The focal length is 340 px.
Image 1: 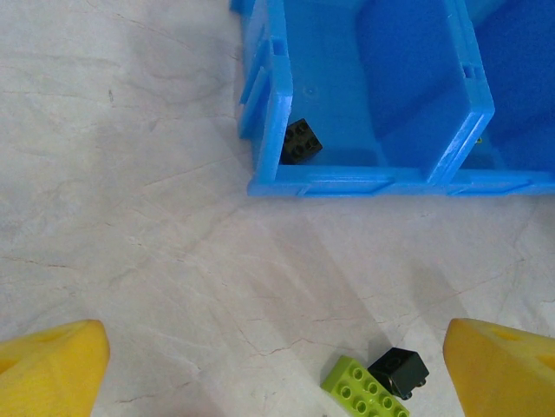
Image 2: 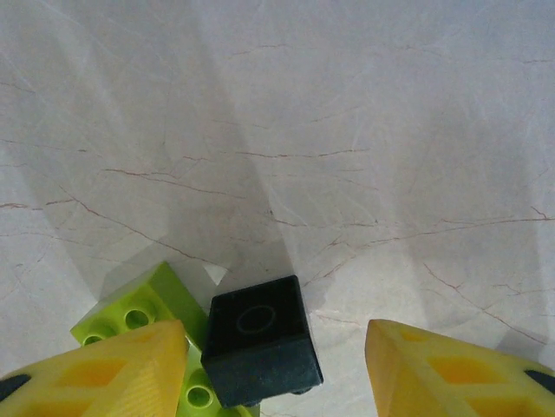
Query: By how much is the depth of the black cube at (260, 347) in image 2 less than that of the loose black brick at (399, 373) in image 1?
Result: 160 mm
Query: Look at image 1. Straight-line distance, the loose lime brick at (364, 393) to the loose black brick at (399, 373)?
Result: 30 mm
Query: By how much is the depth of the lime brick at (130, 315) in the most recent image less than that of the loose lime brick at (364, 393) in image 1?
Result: 150 mm
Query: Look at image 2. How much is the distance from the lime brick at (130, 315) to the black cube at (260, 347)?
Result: 42 mm
